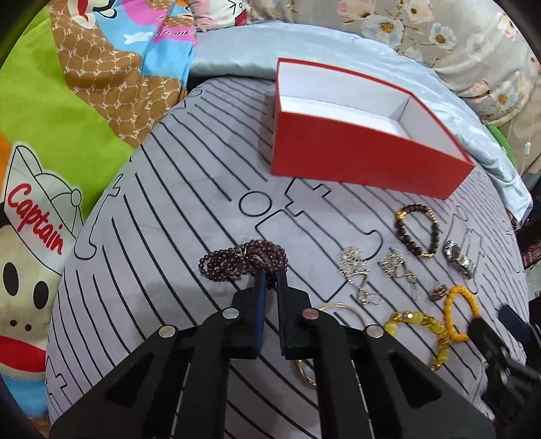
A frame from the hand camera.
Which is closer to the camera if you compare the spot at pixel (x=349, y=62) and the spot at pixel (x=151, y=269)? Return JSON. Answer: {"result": "spot at pixel (x=151, y=269)"}
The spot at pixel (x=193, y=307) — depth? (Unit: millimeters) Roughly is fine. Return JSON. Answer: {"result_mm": 119}
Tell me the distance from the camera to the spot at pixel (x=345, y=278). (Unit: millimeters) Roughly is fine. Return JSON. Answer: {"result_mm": 140}
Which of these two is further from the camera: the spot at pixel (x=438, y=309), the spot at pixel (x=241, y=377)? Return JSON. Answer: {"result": "spot at pixel (x=438, y=309)"}
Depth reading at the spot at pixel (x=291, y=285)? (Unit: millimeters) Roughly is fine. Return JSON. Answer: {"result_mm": 135}
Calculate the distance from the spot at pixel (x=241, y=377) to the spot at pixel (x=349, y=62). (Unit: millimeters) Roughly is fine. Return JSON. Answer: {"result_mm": 574}
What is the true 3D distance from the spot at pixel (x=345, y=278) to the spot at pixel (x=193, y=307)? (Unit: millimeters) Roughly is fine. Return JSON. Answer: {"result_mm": 107}
